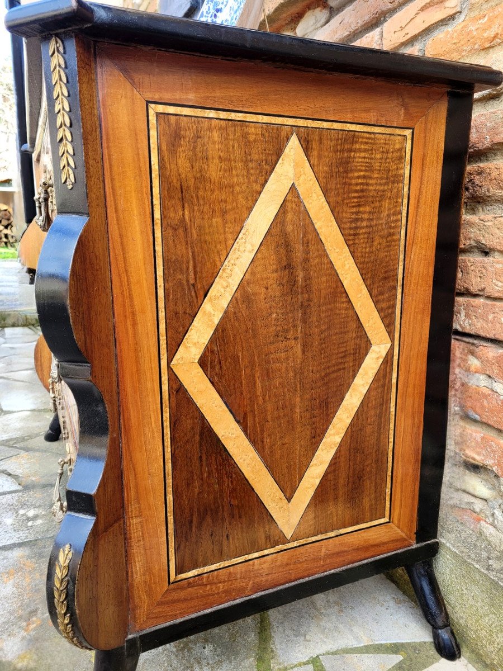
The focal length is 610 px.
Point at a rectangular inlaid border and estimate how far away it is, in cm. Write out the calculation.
Location: (161, 308)
Endpoints: (248, 560), (265, 117)
Size in the image = √((265 - 248)² + (560 - 117)²) = 443 px
True size ≈ 51.9 cm
Depth = focal length · true size / size in the image = 610 · 51.9 / 443 = 71.5 cm
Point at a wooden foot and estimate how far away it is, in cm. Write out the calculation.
Location: (433, 608)
Endpoints: (417, 563), (453, 661)
Size in the image = √((453 - 417)² + (661 - 563)²) = 104 px
True size ≈ 16.1 cm
Depth = focal length · true size / size in the image = 610 · 16.1 / 104 = 94.4 cm
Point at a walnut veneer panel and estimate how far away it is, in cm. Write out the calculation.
Location: (262, 319)
Endpoints: (254, 592), (270, 69)
Size in the image = √((270 - 254)² + (592 - 69)²) = 523 px
True size ≈ 64.9 cm
Depth = focal length · true size / size in the image = 610 · 64.9 / 523 = 75.7 cm
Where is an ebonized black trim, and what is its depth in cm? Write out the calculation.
Location: (67, 345)
Endpoints: (63, 39), (86, 645)
Size in the image = √((86 - 63)² + (645 - 39)²) = 606 px
True size ≈ 64.9 cm
Depth = focal length · true size / size in the image = 610 · 64.9 / 606 = 65.3 cm
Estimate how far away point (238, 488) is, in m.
0.776
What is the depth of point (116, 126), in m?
0.642
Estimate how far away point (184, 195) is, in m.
0.685
